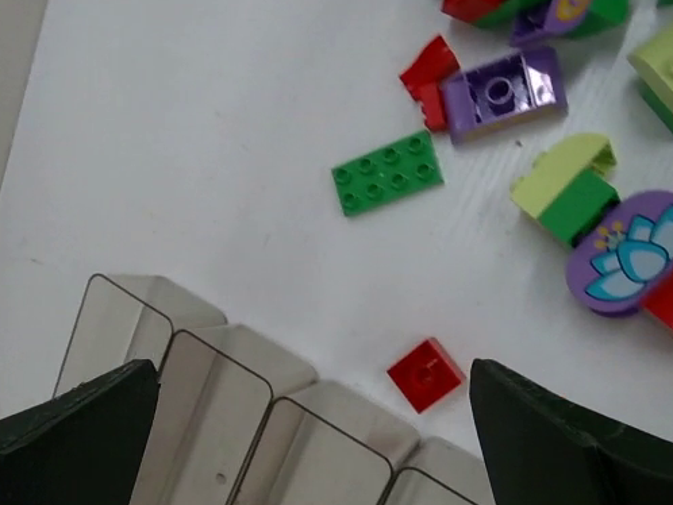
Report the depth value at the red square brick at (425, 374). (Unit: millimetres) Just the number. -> 303
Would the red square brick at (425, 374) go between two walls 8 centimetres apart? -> Yep
